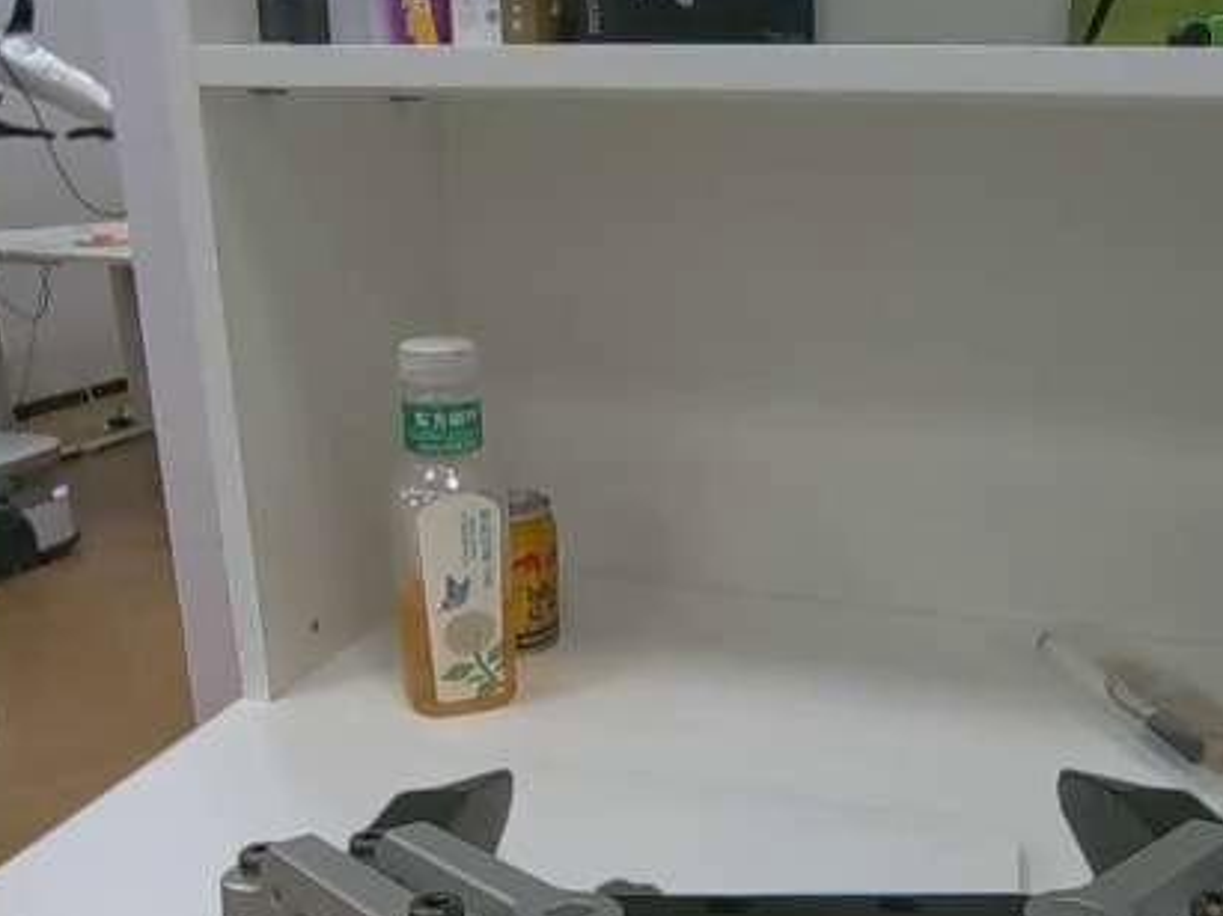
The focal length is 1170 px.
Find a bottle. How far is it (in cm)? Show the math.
Position in the image: (456, 551)
Endpoints: (441, 336), (460, 710)
Size in pixels = √((460 − 441)² + (710 − 336)²) = 374 px
True size ≈ 20.2 cm
Depth = focal length × true size ÷ size in pixels = 1170 × 20.2 ÷ 374 = 63.2 cm
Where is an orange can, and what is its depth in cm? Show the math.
Position in the image: (534, 530)
Endpoints: (535, 492), (535, 649)
Size in pixels = 649 − 492 = 157 px
True size ≈ 9.8 cm
Depth = focal length × true size ÷ size in pixels = 1170 × 9.8 ÷ 157 = 73.0 cm
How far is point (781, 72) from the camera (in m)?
0.486
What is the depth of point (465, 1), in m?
0.569
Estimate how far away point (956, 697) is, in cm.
67.5
